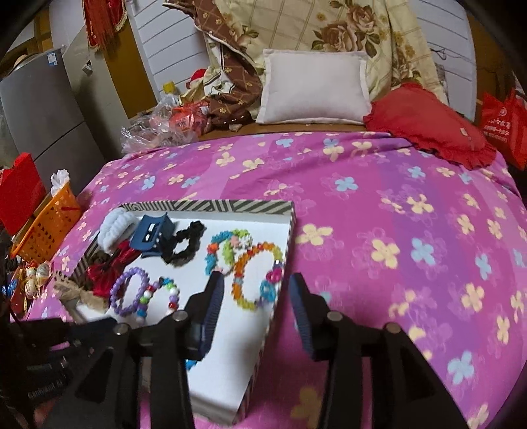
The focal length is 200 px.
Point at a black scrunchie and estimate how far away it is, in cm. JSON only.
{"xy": [193, 233], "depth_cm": 26.1}
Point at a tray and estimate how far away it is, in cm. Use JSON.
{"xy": [222, 380], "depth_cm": 13.8}
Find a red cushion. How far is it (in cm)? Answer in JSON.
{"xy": [399, 112], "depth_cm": 37.1}
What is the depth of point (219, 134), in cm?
69.2
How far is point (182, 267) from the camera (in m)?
0.24
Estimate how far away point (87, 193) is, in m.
0.53
